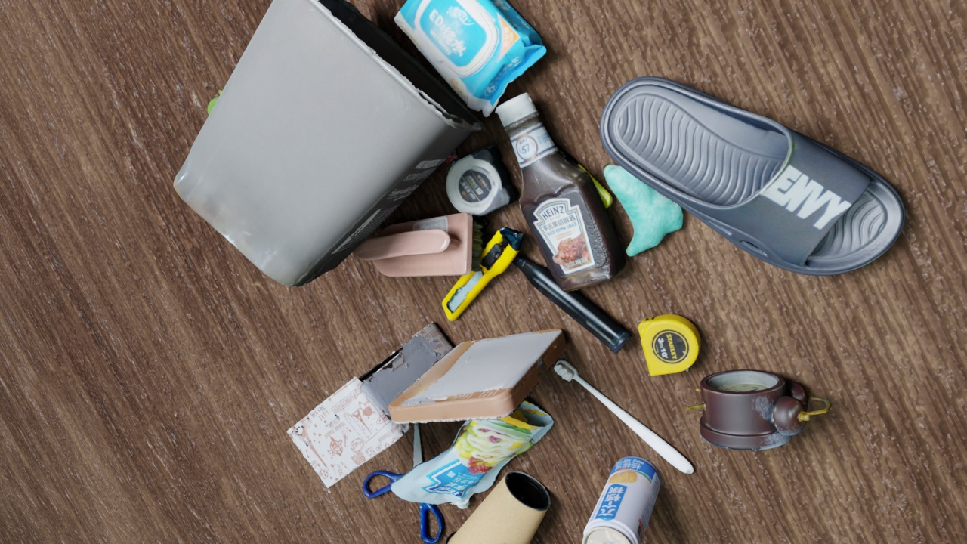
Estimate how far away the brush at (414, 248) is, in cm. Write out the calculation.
Edges: (356, 248), (473, 244)
True size parallel to the image plane ≈ 12.5 cm
Size in pixels = √((473 - 356)² + (248 - 244)²) = 117 px
Focal length ≈ 690 px
Distance from the camera = focal length · true size / size in pixels = 690 · 12.5 / 117 = 73.7 cm
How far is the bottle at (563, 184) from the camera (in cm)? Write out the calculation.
Edges: (512, 98), (597, 283)
True size parallel to the image plane ≈ 20.0 cm
Size in pixels = √((597 - 512)² + (283 - 98)²) = 204 px
Distance from the camera = focal length · true size / size in pixels = 690 · 20.0 / 204 = 67.6 cm
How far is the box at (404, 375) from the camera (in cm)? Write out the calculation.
Edges: (293, 441), (562, 331)
True size parallel to the image plane ≈ 30.7 cm
Size in pixels = √((562 - 293)² + (441 - 331)²) = 291 px
Distance from the camera = focal length · true size / size in pixels = 690 · 30.7 / 291 = 72.8 cm
